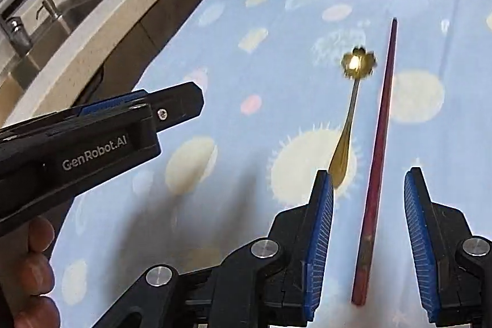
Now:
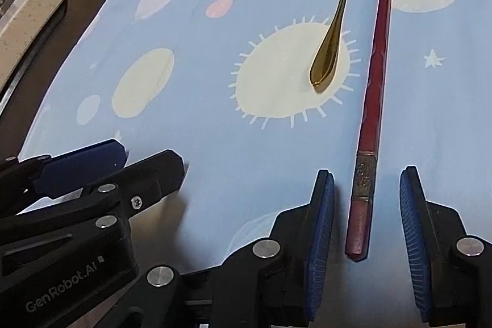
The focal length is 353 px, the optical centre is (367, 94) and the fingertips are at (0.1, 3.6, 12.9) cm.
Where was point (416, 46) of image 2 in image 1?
[405, 154]
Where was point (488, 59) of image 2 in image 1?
[458, 166]
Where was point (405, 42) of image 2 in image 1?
[398, 150]
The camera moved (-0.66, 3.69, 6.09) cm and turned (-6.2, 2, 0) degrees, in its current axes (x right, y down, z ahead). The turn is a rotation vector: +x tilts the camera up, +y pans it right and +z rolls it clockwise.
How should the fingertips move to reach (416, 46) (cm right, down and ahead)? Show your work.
Match in image 1: (405, 154)
Lens distortion: small
With the camera's turn undone = (405, 154) rotated by (6.2, -2, 0) degrees = (392, 115)
Disparity in y = 115 − 46 = 69 px
Pixels from centre = 115 − 94 = 21 px
Depth = (focal length × move down − pixels from centre × move ahead) / disparity = (353 × 3.69 − 21 × 6.09) / 69 = (1302.57 − 127.89) / 69 = 1174.68 / 69 = 17.0 cm
Right of the camera = (x − centre x) × depth / focal length = (416 − 367) × 17.0 / 353 = 2.4 cm
Down from the camera = (y − centre y) × depth / focal length = (46 − 94) × 17.0 / 353 = -2.3 cm
Offset = (right, down, depth) − fingertips = (2.4, -2.3, 17.0) − (0.1, 3.6, 12.9) = (2.3, -5.9, 4.1) cm
If I closed now, would that point be between the fingertips? no
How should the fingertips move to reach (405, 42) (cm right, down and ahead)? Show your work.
Match in image 1: (398, 150)
Lens distortion: small
With the camera's turn undone = (398, 150) rotated by (6.2, -2, 0) degrees = (385, 111)
Disparity in y = 111 − 42 = 69 px
Pixels from centre = 111 − 94 = 17 px
Depth = (focal length × move down − pixels from centre × move ahead) / disparity = (353 × 3.69 − 17 × 6.09) / 69 = (1302.57 − 103.53) / 69 = 1199.04 / 69 = 17.4 cm
Right of the camera = (x − centre x) × depth / focal length = (405 − 367) × 17.4 / 353 = 1.9 cm
Down from the camera = (y − centre y) × depth / focal length = (42 − 94) × 17.4 / 353 = -2.6 cm
Offset = (right, down, depth) − fingertips = (1.9, -2.6, 17.4) − (0.1, 3.6, 12.9) = (1.8, -6.2, 4.5) cm
If I closed now, would that point be between the fingertips? no
